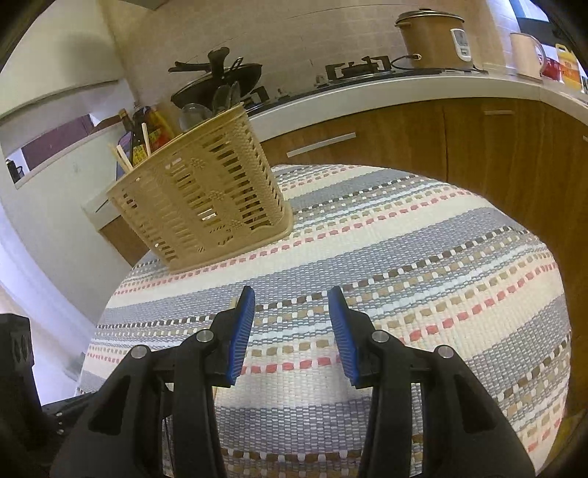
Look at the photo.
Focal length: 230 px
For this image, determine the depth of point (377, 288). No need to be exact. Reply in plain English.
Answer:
The range from the camera to point (377, 288) is 16 cm.
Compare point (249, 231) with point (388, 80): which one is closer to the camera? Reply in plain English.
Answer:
Comparing how far point (249, 231) and point (388, 80) are from the camera, the nearer is point (249, 231).
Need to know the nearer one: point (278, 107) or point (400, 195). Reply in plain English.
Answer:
Weighing point (278, 107) against point (400, 195) for camera distance, the nearer is point (400, 195).
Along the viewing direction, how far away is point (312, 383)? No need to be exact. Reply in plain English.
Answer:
The z-distance from the camera to point (312, 383) is 13 cm.
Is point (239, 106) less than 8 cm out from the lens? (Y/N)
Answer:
N.
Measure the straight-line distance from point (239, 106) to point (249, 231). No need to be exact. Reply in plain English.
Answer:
The distance of point (239, 106) from point (249, 231) is about 13 cm.
